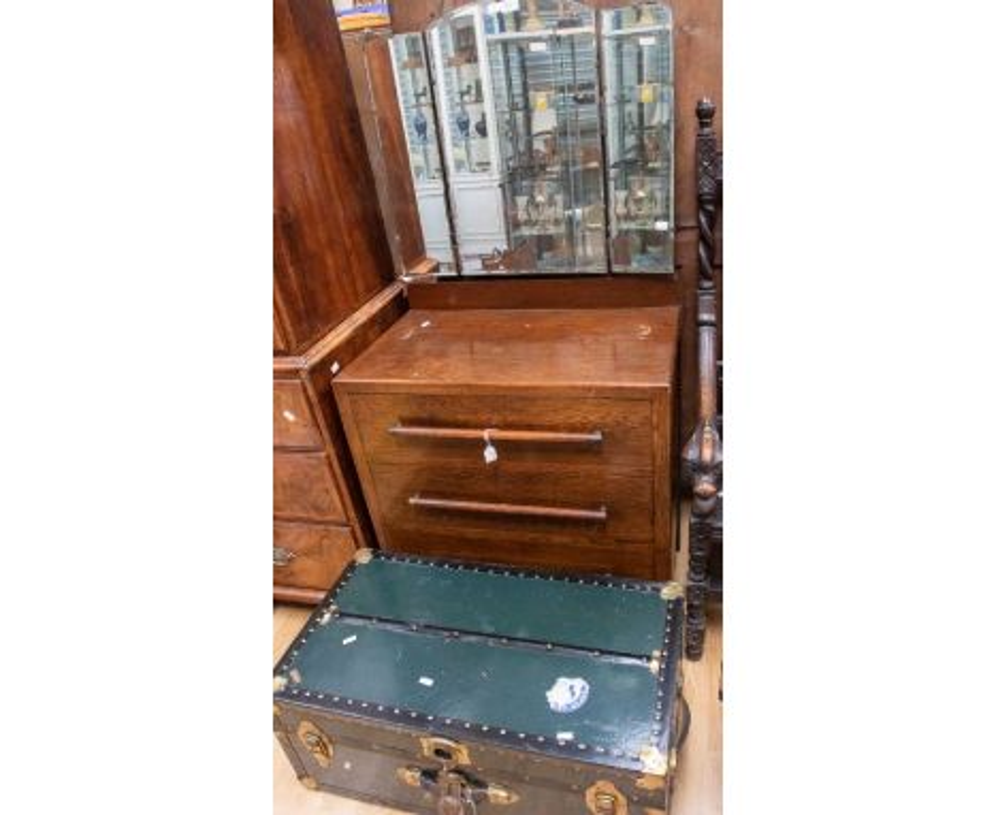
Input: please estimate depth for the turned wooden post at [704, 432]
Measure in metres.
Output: approximately 1.92 meters
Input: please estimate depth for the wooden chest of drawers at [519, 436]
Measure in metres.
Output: approximately 1.95 meters
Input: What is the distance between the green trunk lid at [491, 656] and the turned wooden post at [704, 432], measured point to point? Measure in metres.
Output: approximately 0.75 meters
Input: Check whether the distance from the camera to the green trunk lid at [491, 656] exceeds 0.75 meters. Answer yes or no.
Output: yes
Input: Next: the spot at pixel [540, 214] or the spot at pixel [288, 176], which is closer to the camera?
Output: the spot at pixel [288, 176]
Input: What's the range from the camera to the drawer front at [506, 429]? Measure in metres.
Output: approximately 1.98 meters
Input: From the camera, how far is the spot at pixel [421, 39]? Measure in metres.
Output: approximately 2.20 meters
